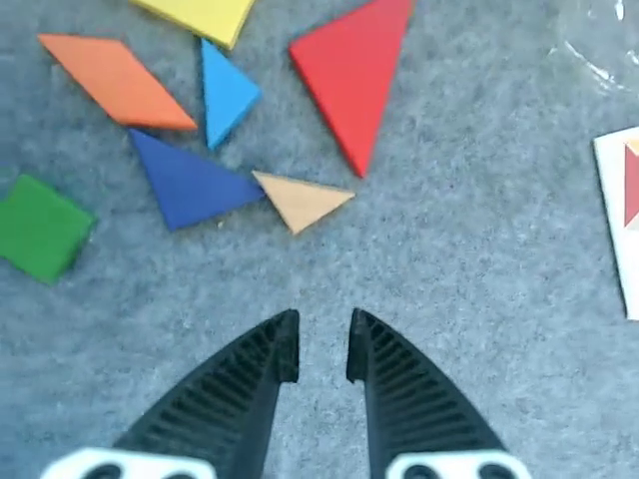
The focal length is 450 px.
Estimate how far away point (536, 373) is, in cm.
23.1
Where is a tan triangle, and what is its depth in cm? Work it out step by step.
Location: (300, 200)
Opposite edges: (292, 232), (303, 181)
Size in pixels = √((303 − 292)² + (232 − 181)²) = 52 px
Actual size ≈ 2.4 cm
Distance = focal length × actual size ÷ size in pixels = 450 × 2.4 ÷ 52 = 20.8 cm
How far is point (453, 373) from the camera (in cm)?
22.7
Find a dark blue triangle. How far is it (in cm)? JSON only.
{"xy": [186, 182], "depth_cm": 20.0}
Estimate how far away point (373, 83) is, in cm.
20.6
